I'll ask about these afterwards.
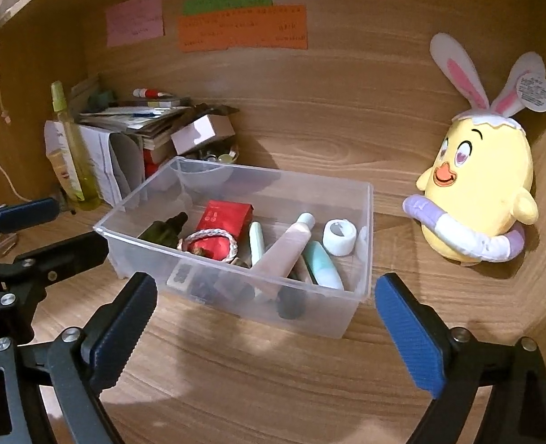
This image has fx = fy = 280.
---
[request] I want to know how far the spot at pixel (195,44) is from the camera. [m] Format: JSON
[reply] {"answer_m": 0.350}
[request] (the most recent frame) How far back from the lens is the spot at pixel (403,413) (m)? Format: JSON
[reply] {"answer_m": 0.164}
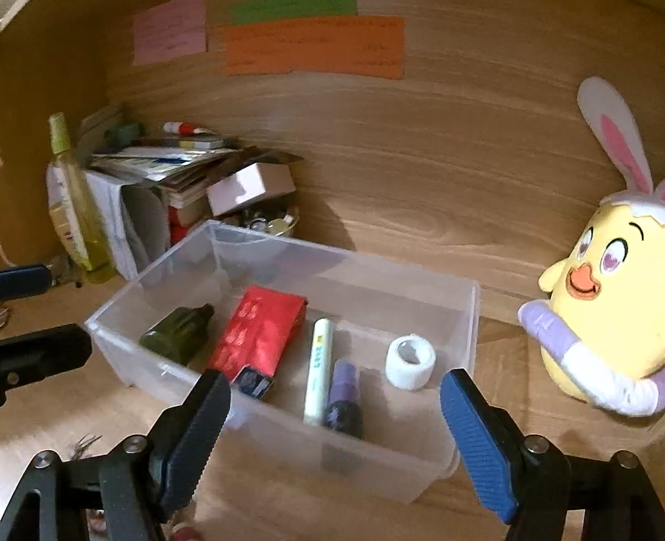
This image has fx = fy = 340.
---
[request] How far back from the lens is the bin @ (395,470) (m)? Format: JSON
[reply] {"answer_m": 0.144}
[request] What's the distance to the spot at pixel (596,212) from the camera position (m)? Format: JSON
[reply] {"answer_m": 0.225}
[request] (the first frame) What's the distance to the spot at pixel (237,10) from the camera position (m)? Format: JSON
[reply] {"answer_m": 0.301}
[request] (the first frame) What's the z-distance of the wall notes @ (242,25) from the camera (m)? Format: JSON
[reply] {"answer_m": 0.316}
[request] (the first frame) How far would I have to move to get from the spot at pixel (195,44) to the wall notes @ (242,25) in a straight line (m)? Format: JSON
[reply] {"answer_m": 0.084}
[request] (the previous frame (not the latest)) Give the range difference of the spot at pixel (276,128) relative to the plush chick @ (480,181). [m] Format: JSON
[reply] {"answer_m": 0.187}
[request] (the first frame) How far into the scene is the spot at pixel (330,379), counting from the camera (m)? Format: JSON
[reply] {"answer_m": 0.198}
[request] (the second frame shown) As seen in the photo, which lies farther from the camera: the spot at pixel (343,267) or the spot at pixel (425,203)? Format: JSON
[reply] {"answer": "spot at pixel (425,203)"}
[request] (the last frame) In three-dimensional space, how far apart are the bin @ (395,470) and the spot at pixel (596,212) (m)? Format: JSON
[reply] {"answer_m": 0.257}
